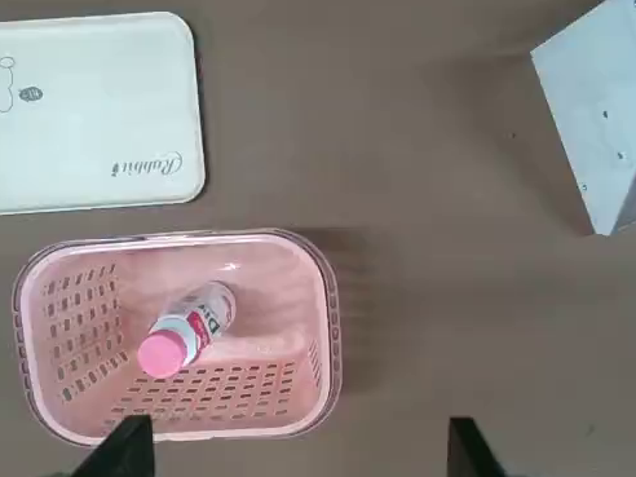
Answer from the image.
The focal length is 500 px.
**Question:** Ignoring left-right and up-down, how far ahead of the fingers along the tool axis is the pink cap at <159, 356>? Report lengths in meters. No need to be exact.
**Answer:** 0.27 meters.

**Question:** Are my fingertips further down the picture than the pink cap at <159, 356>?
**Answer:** Yes.

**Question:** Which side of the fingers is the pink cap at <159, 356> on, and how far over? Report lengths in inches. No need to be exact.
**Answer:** Left by 6 inches.

